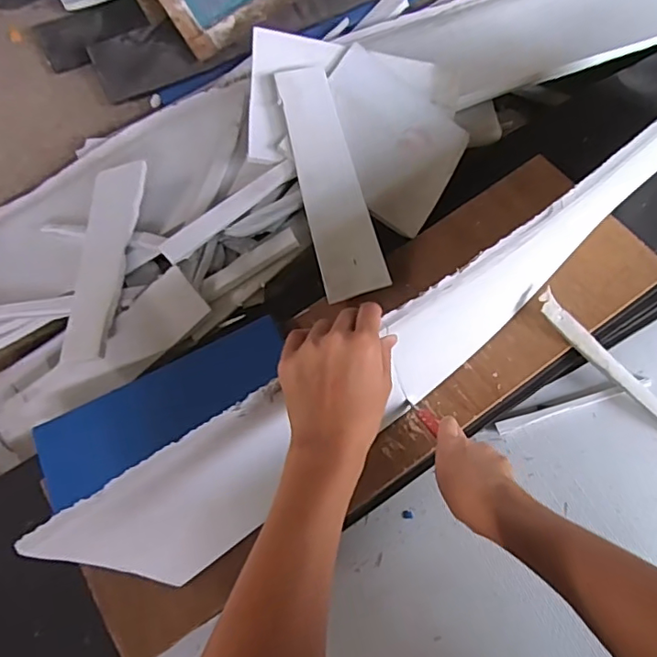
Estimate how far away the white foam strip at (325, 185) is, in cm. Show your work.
Endpoints: (288, 69), (360, 296)
True span ≈ 28.6 cm
Span in the image = √((360 - 288)² + (296 - 69)²) = 238 px
Focal length ≈ 550 px
Depth = focal length × true span / span in the image = 550 × 28.6 / 238 = 66.1 cm
